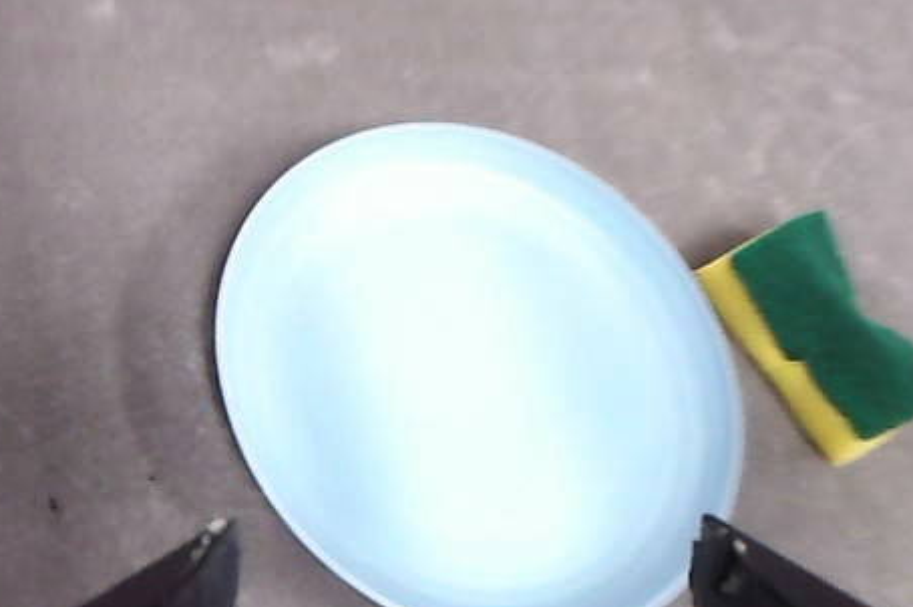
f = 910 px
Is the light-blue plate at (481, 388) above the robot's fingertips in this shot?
Yes.

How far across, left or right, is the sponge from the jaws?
16.7 cm to the right.

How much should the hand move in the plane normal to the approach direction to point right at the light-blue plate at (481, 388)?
It's 0.5 cm to the right and 5.7 cm down.

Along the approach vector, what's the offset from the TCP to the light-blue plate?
Close to 20.5 cm.

